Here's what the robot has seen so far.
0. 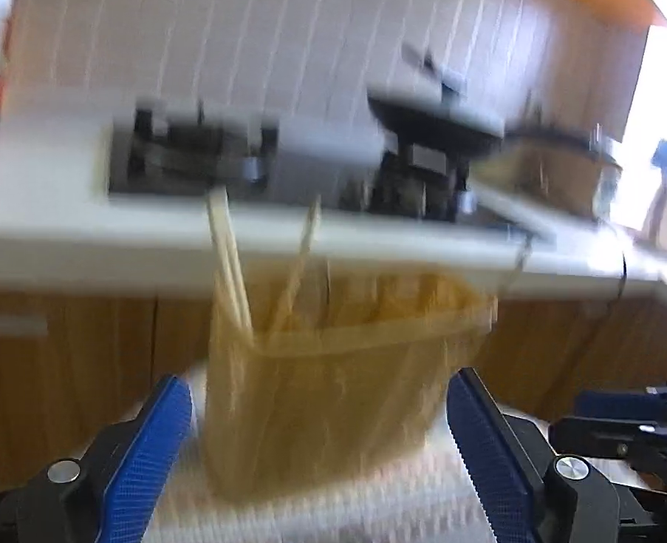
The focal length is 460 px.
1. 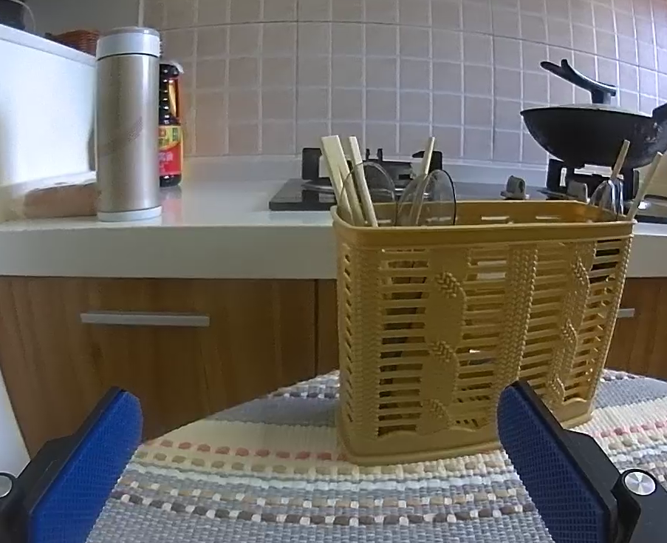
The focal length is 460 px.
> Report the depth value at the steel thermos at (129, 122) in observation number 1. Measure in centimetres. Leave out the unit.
40.8
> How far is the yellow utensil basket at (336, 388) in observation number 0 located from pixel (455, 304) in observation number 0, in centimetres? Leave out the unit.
13.1
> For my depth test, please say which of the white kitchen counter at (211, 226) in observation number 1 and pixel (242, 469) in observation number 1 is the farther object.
white kitchen counter at (211, 226) in observation number 1
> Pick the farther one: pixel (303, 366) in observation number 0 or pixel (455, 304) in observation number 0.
pixel (455, 304) in observation number 0
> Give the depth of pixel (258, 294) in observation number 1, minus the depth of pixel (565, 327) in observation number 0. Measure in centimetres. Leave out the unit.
-33.9
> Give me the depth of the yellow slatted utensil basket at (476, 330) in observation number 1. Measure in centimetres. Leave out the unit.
23.7
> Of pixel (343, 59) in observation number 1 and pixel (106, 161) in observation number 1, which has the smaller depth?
pixel (106, 161) in observation number 1
